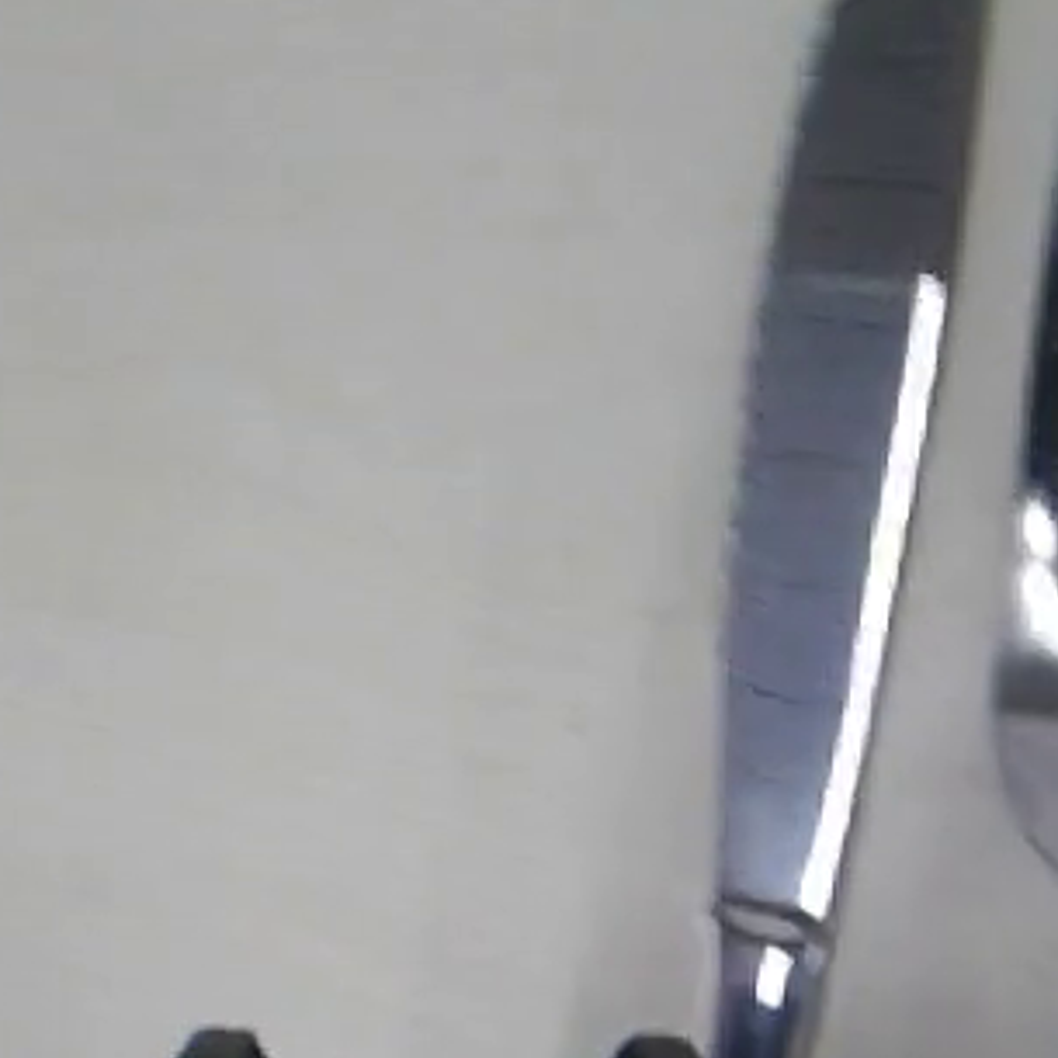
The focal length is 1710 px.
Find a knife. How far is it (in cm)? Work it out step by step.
Position in the image: (837, 483)
Opposite edges: (732, 518), (906, 547)
Span in the image = √((906 - 732)² + (547 - 518)²) = 176 px
Real span ≈ 1.7 cm
Distance = focal length · real span / span in the image = 1710 · 1.7 / 176 = 16.5 cm
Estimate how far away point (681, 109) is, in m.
0.176
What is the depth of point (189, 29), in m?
0.204
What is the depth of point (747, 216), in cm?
17.3
